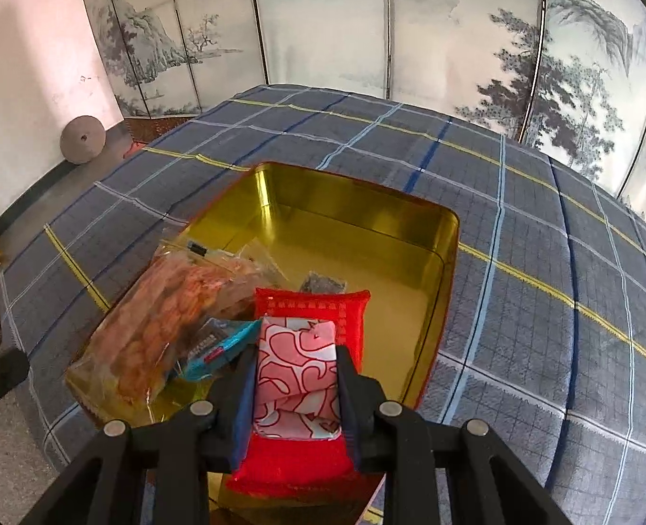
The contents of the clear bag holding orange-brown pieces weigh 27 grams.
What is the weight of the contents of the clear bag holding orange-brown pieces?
The contents of the clear bag weigh 27 grams.
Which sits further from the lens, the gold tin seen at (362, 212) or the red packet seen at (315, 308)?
The gold tin
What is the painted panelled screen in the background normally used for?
Dividing or decorating a room
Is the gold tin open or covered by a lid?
The gold tin is open.
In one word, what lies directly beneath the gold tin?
Cloth
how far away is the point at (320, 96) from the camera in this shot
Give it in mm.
Roughly 519 millimeters
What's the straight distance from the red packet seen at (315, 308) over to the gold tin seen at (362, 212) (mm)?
Roughly 124 millimeters
